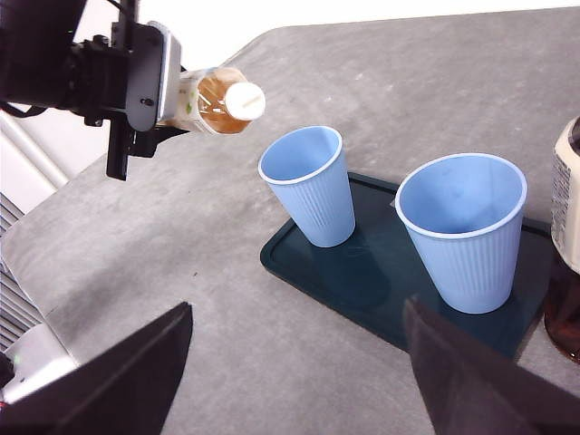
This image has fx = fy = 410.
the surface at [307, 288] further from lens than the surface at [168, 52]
Yes

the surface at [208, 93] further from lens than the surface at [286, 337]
No

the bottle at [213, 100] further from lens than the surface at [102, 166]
No

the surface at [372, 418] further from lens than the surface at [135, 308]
No

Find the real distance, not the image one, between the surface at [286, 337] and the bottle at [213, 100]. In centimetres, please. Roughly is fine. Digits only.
21

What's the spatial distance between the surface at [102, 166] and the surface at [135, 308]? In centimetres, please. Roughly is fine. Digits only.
40

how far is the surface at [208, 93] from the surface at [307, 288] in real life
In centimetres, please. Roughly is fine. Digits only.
20

